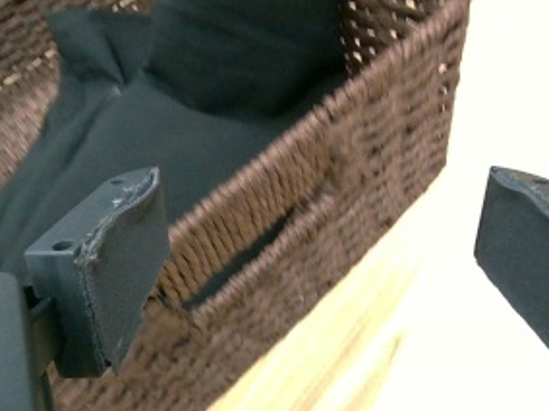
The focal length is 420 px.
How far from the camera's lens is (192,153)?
236mm

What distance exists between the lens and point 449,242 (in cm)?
23.8

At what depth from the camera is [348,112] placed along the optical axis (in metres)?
0.165

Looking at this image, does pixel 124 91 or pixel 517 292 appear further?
pixel 124 91

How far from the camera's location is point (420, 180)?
243mm

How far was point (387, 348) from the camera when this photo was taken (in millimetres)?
215

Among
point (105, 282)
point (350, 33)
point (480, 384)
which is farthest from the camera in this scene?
point (350, 33)

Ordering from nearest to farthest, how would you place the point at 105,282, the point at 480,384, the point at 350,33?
the point at 105,282 → the point at 480,384 → the point at 350,33

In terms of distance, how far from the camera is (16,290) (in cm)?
6.8

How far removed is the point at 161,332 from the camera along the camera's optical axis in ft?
0.533

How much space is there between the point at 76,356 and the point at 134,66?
0.222 meters

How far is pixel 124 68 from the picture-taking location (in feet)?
0.850

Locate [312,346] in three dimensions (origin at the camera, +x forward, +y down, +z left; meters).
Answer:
(0.225, 0.076, -0.020)

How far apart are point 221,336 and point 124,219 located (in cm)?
12.0

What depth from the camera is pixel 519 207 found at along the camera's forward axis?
87 mm

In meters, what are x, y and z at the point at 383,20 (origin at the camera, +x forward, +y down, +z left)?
(0.208, -0.094, -0.055)

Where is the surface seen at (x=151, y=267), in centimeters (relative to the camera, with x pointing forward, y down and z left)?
(9.5, 1.4, 2.7)

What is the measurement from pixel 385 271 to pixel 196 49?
0.539 ft

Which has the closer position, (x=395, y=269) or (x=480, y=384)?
(x=480, y=384)

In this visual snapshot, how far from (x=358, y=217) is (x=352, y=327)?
0.061 metres

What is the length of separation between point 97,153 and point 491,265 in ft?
0.668

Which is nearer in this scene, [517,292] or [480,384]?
[517,292]

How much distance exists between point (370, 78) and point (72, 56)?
0.189 m
